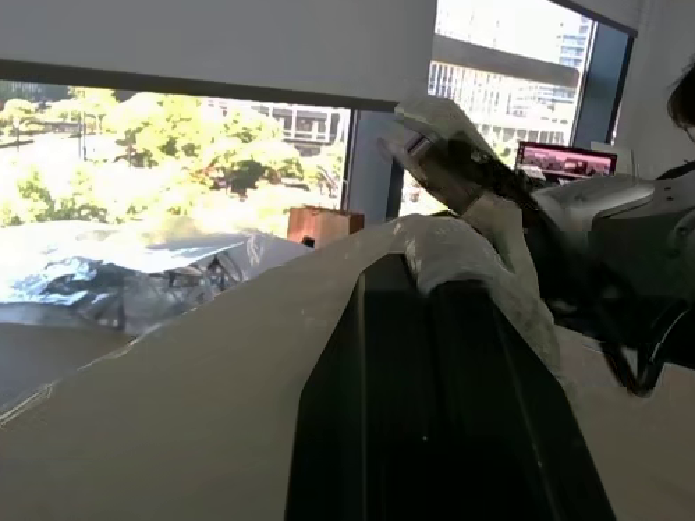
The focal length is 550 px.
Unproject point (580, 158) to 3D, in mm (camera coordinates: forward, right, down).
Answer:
(1146, 490, -215)

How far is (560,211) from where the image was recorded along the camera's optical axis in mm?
254

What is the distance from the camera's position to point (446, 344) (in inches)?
2.64

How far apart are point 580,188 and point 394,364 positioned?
0.755 ft

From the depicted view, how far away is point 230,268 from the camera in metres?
0.656

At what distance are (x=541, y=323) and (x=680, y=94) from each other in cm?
95.8

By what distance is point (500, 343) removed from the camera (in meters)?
0.066

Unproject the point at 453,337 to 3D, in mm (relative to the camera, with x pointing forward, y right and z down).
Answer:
(67, 13, 9)

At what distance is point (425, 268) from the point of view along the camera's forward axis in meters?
0.083

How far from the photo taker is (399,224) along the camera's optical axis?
0.102m

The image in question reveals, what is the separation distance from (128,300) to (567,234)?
1.487 ft

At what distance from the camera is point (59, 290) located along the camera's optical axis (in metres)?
0.572

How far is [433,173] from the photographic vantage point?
0.703 feet

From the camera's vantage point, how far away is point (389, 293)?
77 millimetres

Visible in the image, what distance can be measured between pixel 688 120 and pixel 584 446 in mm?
973

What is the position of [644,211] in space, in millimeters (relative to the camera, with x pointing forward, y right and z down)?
(237, 129, -21)
